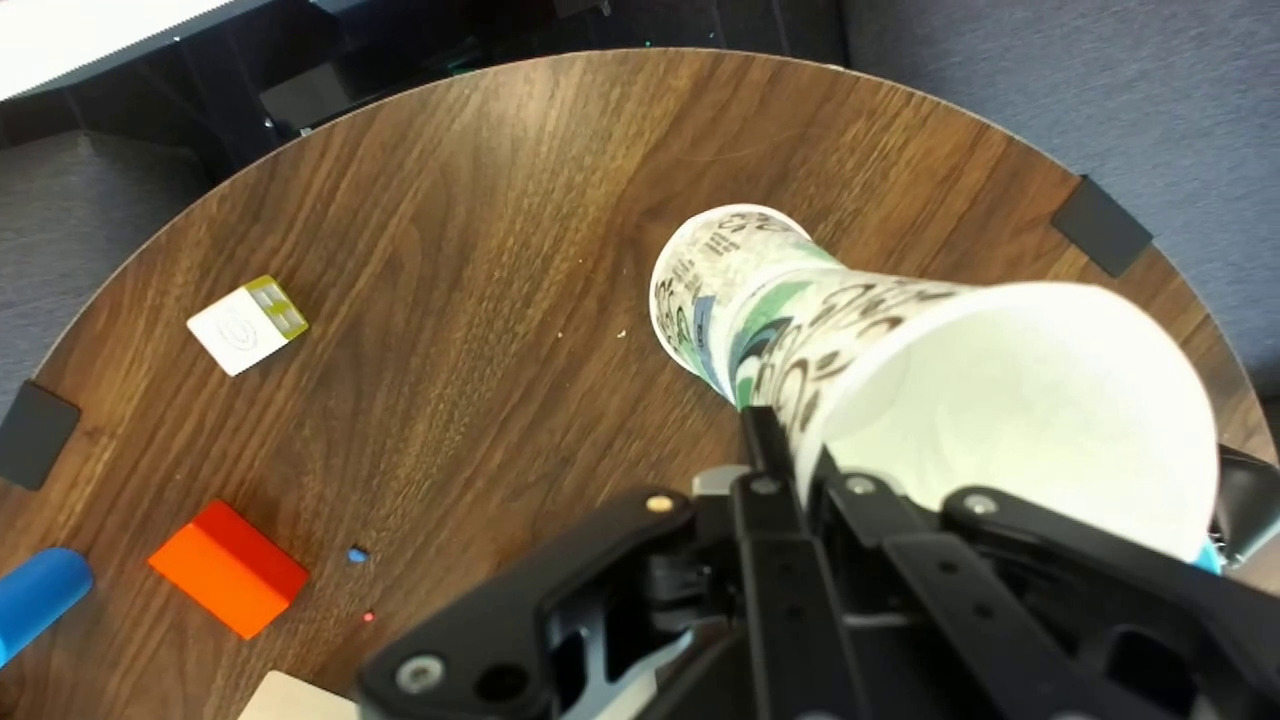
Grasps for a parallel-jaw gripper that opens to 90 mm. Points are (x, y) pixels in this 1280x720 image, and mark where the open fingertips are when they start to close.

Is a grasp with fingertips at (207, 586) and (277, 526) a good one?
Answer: Yes

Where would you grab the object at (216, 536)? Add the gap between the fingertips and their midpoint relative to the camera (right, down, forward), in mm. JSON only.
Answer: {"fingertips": [[157, 514], [324, 594]], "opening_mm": 87, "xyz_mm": [-199, 95, 365]}

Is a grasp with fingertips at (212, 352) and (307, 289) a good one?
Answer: Yes

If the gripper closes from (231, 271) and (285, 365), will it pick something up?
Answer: Yes

